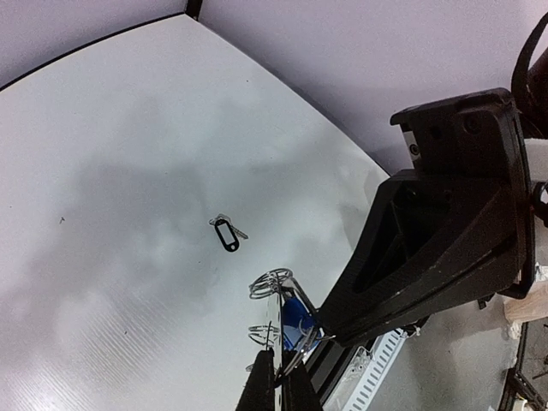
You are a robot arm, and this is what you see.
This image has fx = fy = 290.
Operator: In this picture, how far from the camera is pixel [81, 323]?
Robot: 282 mm
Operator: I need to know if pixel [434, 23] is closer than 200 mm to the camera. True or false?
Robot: false
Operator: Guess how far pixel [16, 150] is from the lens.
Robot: 336 mm
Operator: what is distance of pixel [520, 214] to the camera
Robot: 84 mm
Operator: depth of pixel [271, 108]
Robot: 556 mm
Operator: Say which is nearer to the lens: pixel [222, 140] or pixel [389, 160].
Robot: pixel [222, 140]
